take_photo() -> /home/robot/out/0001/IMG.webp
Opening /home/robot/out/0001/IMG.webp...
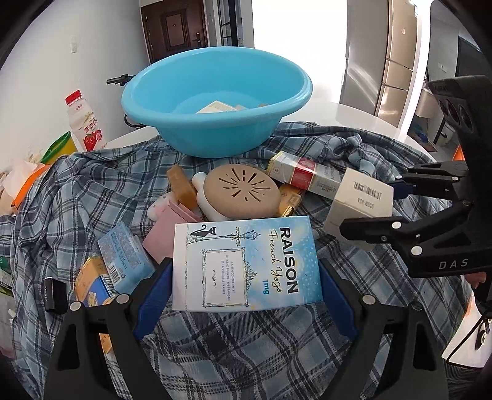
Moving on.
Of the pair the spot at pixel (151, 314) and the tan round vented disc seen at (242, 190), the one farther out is the tan round vented disc seen at (242, 190).
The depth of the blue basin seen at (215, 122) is 17 cm.
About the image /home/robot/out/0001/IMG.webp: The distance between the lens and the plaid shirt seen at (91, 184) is 21 cm.
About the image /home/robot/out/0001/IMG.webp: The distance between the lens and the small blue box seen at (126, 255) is 15 cm.
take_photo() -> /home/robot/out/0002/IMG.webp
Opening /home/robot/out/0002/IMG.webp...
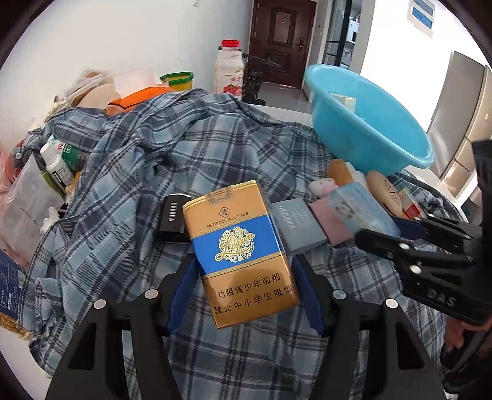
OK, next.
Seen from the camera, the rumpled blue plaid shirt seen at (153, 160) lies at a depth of 22 cm.
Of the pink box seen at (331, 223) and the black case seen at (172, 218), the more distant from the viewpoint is the pink box.
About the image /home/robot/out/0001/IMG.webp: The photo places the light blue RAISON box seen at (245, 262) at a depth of 10 cm.
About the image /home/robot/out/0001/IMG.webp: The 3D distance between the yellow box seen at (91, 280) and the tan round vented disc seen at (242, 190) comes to 18 cm.
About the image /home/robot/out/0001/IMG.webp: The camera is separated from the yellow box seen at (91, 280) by 13 cm.
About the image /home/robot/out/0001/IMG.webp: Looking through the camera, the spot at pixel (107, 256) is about 15 cm away.
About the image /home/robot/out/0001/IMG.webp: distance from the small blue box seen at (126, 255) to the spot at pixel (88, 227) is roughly 8 cm
